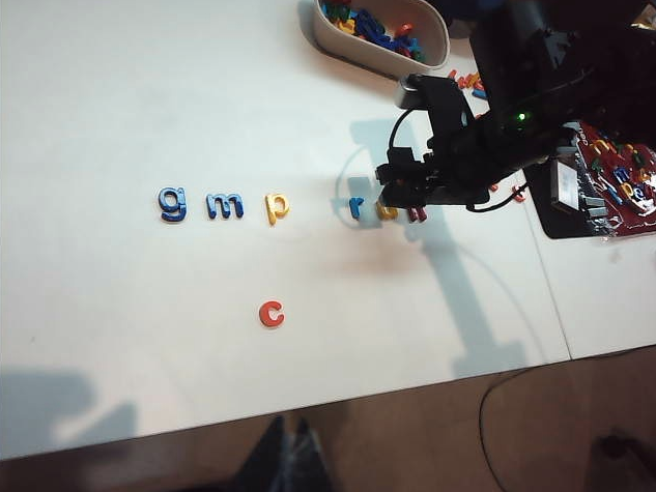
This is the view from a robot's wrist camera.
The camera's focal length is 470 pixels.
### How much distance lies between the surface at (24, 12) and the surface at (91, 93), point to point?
Taking depth into account, the surface at (24, 12) and the surface at (91, 93) are 10.2 cm apart.

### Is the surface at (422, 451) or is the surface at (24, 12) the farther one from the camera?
Between the surface at (422, 451) and the surface at (24, 12), the object deeper in the scene is the surface at (422, 451).

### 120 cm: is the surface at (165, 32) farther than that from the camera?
No

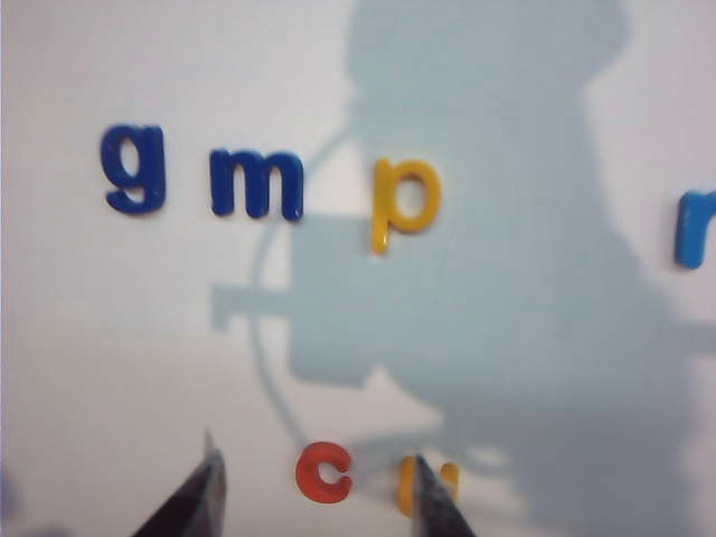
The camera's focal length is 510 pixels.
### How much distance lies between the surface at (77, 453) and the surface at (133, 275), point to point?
Taking depth into account, the surface at (77, 453) and the surface at (133, 275) are 9.1 cm apart.

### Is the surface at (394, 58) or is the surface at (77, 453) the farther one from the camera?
Between the surface at (394, 58) and the surface at (77, 453), the object deeper in the scene is the surface at (77, 453).

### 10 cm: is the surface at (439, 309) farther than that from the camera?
Yes

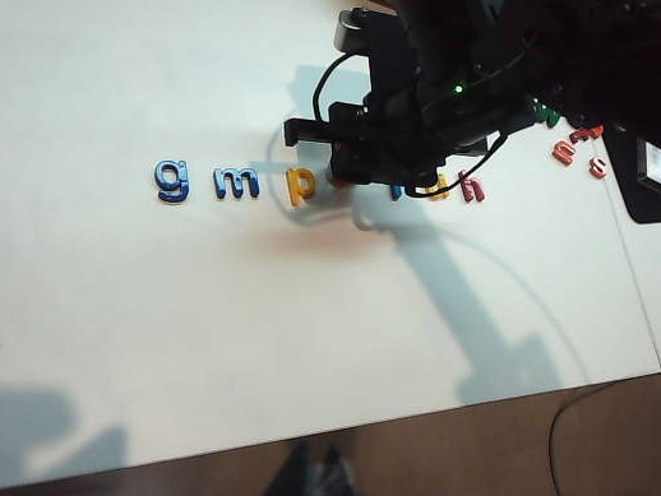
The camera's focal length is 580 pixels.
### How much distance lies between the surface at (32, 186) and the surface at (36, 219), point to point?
Taking depth into account, the surface at (32, 186) and the surface at (36, 219) are 2.4 cm apart.

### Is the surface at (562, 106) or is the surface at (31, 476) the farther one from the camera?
Between the surface at (562, 106) and the surface at (31, 476), the object deeper in the scene is the surface at (31, 476).

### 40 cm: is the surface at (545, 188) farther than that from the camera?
Yes

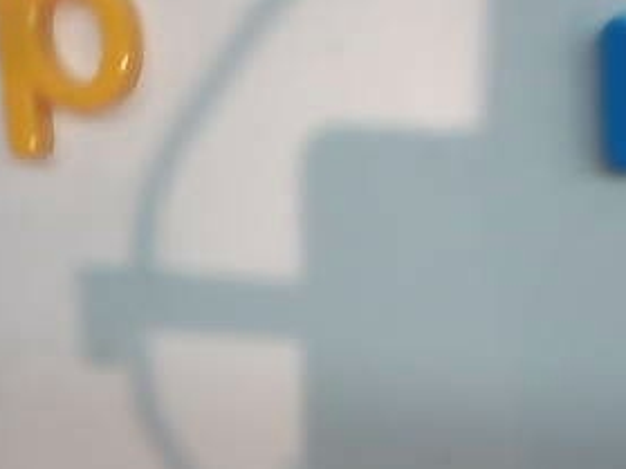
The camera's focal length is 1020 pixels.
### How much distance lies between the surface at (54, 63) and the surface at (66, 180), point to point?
Taking depth into account, the surface at (54, 63) and the surface at (66, 180) are 2.0 cm apart.

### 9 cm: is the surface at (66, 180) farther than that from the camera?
Yes

